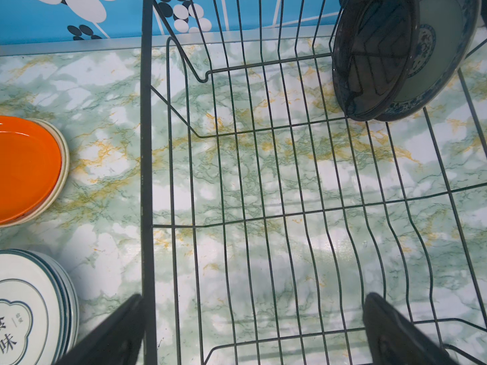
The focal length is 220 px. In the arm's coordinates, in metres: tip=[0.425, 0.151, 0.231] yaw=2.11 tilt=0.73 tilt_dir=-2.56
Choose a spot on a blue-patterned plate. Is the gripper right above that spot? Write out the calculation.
Blue-patterned plate: pixel (442, 52)
Spot straight below the gripper: (254, 264)
Gap right in the picture ≈ 0.194 m
Gap up in the picture ≈ 0.207 m
Picture right, in the arm's axes = (cos(yaw), sin(yaw)) = (cos(2.11), sin(2.11)) = (-0.513, 0.858)
Picture up, in the arm's axes = (-sin(yaw), cos(yaw)) = (-0.858, -0.513)
Move = gap right × picture right + gap up × picture up = 0.194 × (-0.513, 0.858) + 0.207 × (-0.858, -0.513) = (-0.277, 0.060) m
Goal = tip + move = (0.425, 0.151) + (-0.277, 0.060) = (0.148, 0.211) m
Length of the move = √((-0.277)² + 0.060²) = 0.283 m
Lined up (within 0.02 m)? 0.283 ≥ 0.02, so no
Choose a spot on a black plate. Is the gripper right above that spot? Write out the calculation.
Black plate: pixel (373, 48)
Spot straight below the gripper: (254, 264)
Gap right in the picture ≈ 0.143 m
Gap up in the picture ≈ 0.241 m
Picture right, in the arm's axes = (cos(yaw), sin(yaw)) = (cos(2.11), sin(2.11)) = (-0.513, 0.858)
Picture up, in the arm's axes = (-sin(yaw), cos(yaw)) = (-0.858, -0.513)
Move = gap right × picture right + gap up × picture up = 0.143 × (-0.513, 0.858) + 0.241 × (-0.858, -0.513) = (-0.280, -0.001) m
Goal = tip + move = (0.425, 0.151) + (-0.280, -0.001) = (0.145, 0.150) m
Length of the move = √((-0.280)² + (-0.001)²) = 0.280 m
Lined up (within 0.02 m)? 0.280 ≥ 0.02, so no
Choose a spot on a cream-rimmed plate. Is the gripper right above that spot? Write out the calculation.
Cream-rimmed plate: pixel (64, 164)
Spot straight below the gripper: (254, 264)
Gap right in the picture ≈ -0.281 m
Gap up in the picture ≈ 0.128 m
Picture right, in the arm's axes = (cos(yaw), sin(yaw)) = (cos(2.11), sin(2.11)) = (-0.513, 0.858)
Picture up, in the arm's axes = (-sin(yaw), cos(yaw)) = (-0.858, -0.513)
Move = gap right × picture right + gap up × picture up = -0.281 × (-0.513, 0.858) + 0.128 × (-0.858, -0.513) = (0.034, -0.307) m
Goal = tip + move = (0.425, 0.151) + (0.034, -0.307) = (0.459, -0.156) m
Length of the move = √(0.034² + (-0.307)²) = 0.309 m
Lined up (within 0.02 m)? 0.309 ≥ 0.02, so no
